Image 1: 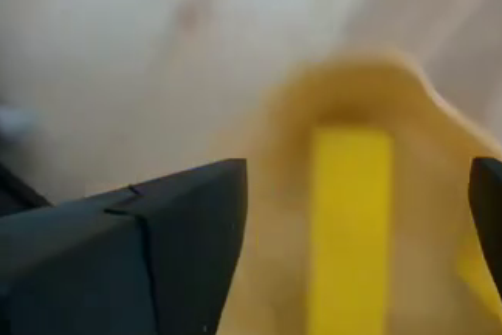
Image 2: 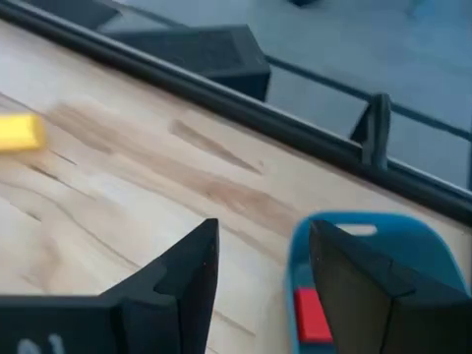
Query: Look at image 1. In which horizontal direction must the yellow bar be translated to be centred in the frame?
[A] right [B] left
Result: [B] left
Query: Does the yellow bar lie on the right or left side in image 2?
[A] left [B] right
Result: [A] left
